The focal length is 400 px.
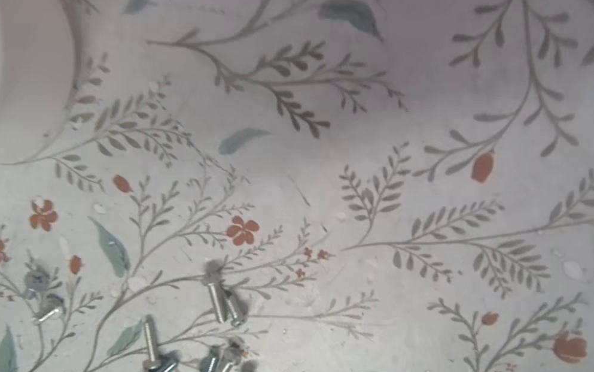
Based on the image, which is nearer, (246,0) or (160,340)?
(246,0)

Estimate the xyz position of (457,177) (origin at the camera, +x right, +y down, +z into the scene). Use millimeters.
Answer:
(64, -3, 179)

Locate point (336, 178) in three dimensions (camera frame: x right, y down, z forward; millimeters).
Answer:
(16, -3, 181)

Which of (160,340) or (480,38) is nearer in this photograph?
(480,38)

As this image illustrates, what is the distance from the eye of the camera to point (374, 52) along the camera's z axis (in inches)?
6.82

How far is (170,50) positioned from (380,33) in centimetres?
8.9

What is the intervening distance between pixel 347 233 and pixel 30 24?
148 millimetres

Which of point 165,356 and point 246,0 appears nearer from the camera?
point 246,0

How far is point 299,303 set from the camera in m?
0.190

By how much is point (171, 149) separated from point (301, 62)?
0.224 ft

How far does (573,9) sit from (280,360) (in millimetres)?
177

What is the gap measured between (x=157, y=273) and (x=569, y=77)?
0.188 m

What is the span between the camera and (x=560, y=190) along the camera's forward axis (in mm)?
178

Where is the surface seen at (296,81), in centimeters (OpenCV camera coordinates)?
(-0.2, -4.1, 17.6)

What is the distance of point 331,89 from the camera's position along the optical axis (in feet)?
0.577

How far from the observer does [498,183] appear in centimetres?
17.9

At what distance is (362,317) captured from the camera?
0.190 metres

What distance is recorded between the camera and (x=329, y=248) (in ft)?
0.609

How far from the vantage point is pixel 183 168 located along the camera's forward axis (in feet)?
0.601

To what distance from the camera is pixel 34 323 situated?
188mm

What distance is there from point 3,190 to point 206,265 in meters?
0.114
